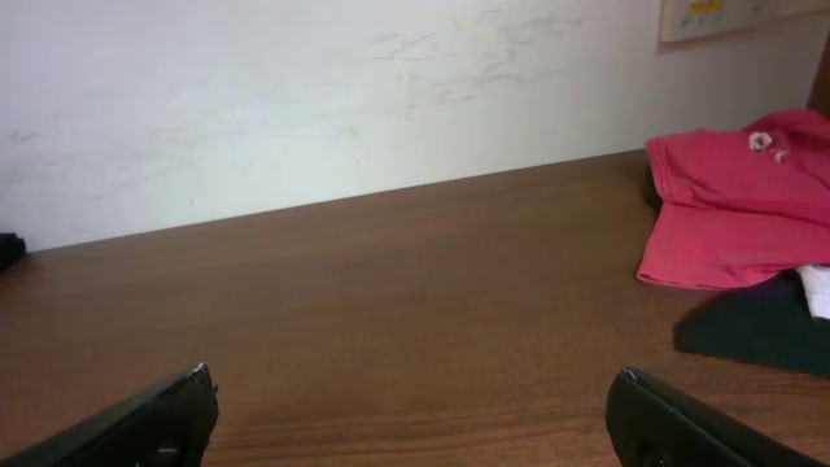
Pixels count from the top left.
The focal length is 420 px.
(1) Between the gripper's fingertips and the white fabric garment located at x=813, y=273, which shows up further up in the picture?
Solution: the white fabric garment located at x=813, y=273
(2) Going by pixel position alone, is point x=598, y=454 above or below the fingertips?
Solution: below
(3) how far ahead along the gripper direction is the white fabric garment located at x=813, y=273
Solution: 19.9 centimeters
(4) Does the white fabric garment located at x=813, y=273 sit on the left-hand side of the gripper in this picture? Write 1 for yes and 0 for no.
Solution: 0
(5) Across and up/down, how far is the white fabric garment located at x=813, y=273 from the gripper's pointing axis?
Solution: 29.7 centimeters right and 8.5 centimeters down
